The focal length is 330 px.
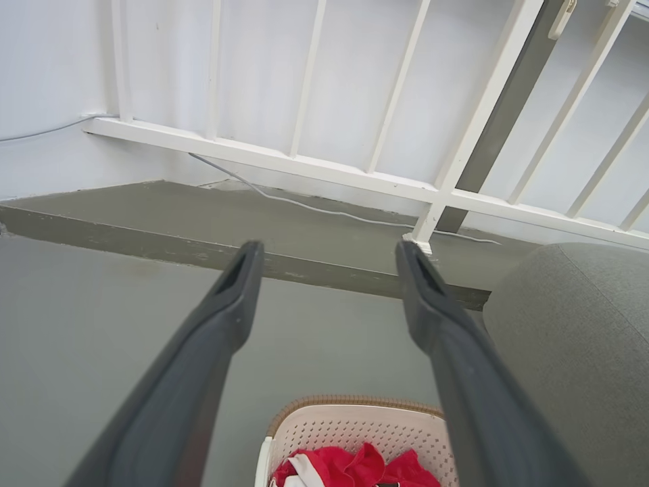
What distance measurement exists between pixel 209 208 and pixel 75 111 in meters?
0.342

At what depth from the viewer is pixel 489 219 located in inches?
42.44

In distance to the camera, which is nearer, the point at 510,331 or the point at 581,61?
the point at 510,331

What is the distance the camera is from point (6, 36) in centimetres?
50.9

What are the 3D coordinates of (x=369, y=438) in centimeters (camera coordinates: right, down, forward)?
(6.4, 28.0, 47.9)

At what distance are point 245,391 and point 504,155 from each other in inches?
36.52

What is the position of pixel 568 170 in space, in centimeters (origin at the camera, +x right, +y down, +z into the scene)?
(71.8, -21.4, 96.0)

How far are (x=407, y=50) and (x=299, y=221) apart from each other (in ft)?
1.532

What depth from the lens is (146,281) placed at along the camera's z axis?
685 mm

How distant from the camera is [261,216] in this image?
0.855 metres

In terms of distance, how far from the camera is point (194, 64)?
0.764 metres

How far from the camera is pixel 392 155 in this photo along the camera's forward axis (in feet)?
3.309

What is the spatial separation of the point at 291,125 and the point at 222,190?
0.892 ft

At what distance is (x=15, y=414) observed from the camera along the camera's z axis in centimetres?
43.6

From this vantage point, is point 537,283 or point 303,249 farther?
point 303,249

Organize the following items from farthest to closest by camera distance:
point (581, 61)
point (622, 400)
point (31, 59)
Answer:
point (581, 61) → point (31, 59) → point (622, 400)

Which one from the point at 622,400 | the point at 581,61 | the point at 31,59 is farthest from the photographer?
the point at 581,61

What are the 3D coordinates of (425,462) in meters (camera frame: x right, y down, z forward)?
(0.148, 0.322, 0.488)

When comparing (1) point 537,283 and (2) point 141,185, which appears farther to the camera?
(2) point 141,185

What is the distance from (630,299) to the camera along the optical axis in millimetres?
458

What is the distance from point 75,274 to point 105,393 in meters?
0.290

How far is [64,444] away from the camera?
42.9cm

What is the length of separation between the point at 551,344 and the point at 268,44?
885 millimetres
